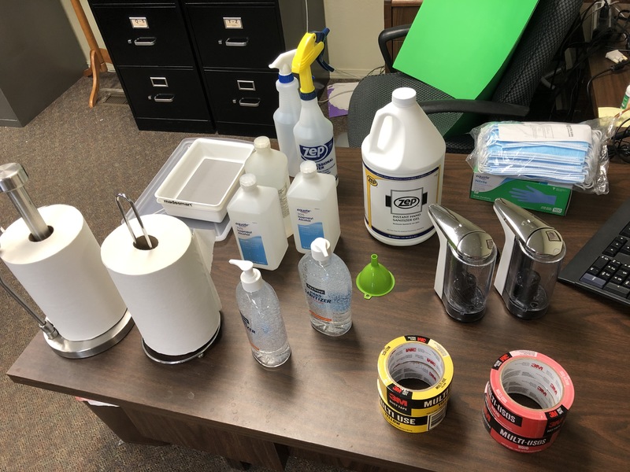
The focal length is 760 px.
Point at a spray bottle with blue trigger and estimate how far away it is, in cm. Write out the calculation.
Position in the image: (310, 111)
Opposite edges: (307, 34), (318, 171)
Apparent size = √((318 - 307)² + (171 - 34)²) = 137 px
Actual size ≈ 25.4 cm
Depth = focal length × actual size / apparent size = 760 × 25.4 / 137 = 140.9 cm
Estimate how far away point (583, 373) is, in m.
1.20
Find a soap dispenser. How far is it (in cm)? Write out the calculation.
Position in the image: (527, 261)
Opposite edges: (520, 208), (533, 318)
Apparent size = √((533 - 520)² + (318 - 208)²) = 111 px
Actual size ≈ 17.9 cm
Depth = focal length × actual size / apparent size = 760 × 17.9 / 111 = 122.6 cm
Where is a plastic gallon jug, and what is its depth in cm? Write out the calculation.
Position in the image: (402, 171)
Opposite edges: (398, 245), (405, 87)
Apparent size = √((405 - 398)² + (245 - 87)²) = 158 px
Actual size ≈ 26.8 cm
Depth = focal length × actual size / apparent size = 760 × 26.8 / 158 = 128.9 cm
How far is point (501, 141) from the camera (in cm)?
142.0
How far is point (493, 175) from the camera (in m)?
1.42
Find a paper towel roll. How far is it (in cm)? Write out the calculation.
Position in the image: (164, 285)
Opposite edges: (132, 219), (195, 350)
Apparent size = √((195 - 132)² + (350 - 219)²) = 145 px
Actual size ≈ 22.3 cm
Depth = focal length × actual size / apparent size = 760 × 22.3 / 145 = 116.9 cm
